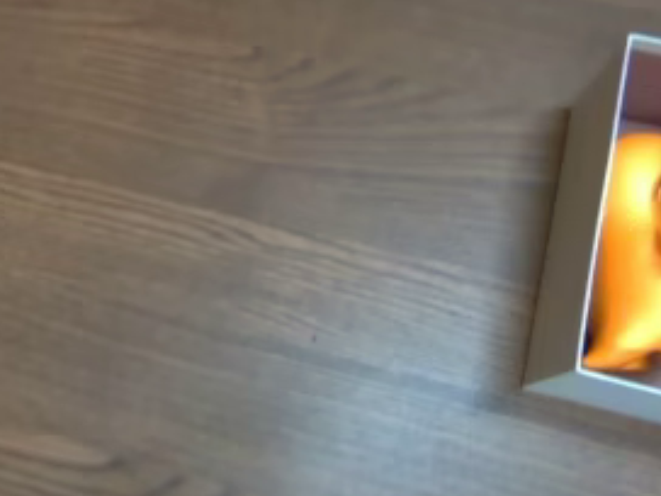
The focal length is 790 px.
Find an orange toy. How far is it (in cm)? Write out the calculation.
Position in the image: (645, 261)
Opposite edges: (630, 134), (649, 357)
Span in pixels = √((649 − 630)² + (357 − 134)²) = 224 px
Physical span ≈ 12.6 cm
Depth = focal length × physical span ÷ span in pixels = 790 × 12.6 ÷ 224 = 44.4 cm
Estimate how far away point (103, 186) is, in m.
0.52
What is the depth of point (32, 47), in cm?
54.5
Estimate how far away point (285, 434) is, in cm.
47.0
